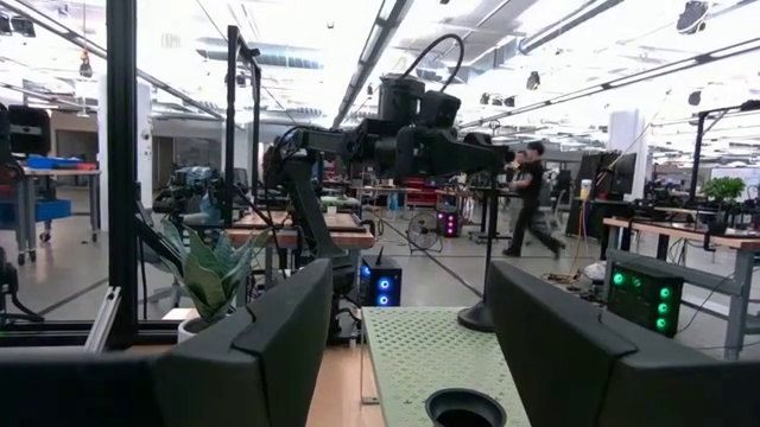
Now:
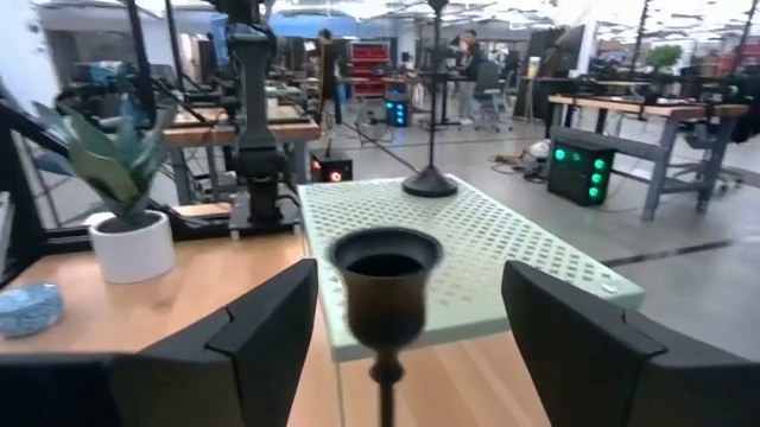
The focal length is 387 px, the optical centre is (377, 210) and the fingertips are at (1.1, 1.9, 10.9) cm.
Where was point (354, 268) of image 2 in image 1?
[441, 420]
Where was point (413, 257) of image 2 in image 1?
[484, 417]
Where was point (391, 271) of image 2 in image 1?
[467, 425]
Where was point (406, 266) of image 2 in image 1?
[479, 422]
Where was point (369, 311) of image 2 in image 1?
out of view
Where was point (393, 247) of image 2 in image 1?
[468, 405]
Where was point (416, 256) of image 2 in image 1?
[486, 416]
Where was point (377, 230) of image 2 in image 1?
[456, 390]
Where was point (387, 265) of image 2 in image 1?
[463, 420]
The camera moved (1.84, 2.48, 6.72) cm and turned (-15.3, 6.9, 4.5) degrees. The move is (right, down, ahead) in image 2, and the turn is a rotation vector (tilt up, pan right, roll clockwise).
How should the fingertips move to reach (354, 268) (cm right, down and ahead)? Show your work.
Same point in image 1: (441, 420)
Lens distortion: small
Without the rotation = (441, 420) rotated by (15.3, -6.9, -4.5) degrees = (400, 296)
Shift in x = 400 - 354 = 46 px
Pixels from centre = 400 - 377 = 23 px
Depth = (focal length * move right - pixels from centre * move ahead) / shift = (387 * 1.84 - 23 * 6.72) / 46 = (712.08 - 154.56) / 46 = 557.52 / 46 = 12.1 cm
Right of the camera = (x - centre x) * depth / focal length = (354 - 377) * 12.1 / 387 = -0.7 cm
Down from the camera = (y - centre y) * depth / focal length = (268 - 210) * 12.1 / 387 = 1.8 cm
From the fingertips = (right, down, depth) - fingertips = (-0.7, 1.8, 12.1) - (1.1, 1.9, 10.9) = (-1.8, -0.1, 1.2) cm
Is that point where the fingertips would close? maybe
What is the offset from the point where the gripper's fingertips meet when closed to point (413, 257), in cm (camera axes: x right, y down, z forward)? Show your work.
Same point in image 1: (484, 417)
Lens distortion: small, but the point shifts too little to triangulate reliably
Depth ~ 11.2 cm
Right of the camera = (x - centre x) * depth / focal length = (413 - 377) * 11.2 / 387 = 1.0 cm
Down from the camera = (y - centre y) * depth / focal length = (257 - 210) * 11.2 / 387 = 1.4 cm
From the fingertips = (right, down, depth) - fingertips = (1.0, 1.4, 11.2) - (1.1, 1.9, 10.9) = (-0.1, -0.5, 0.3) cm
Is that point where the fingertips would close? yes
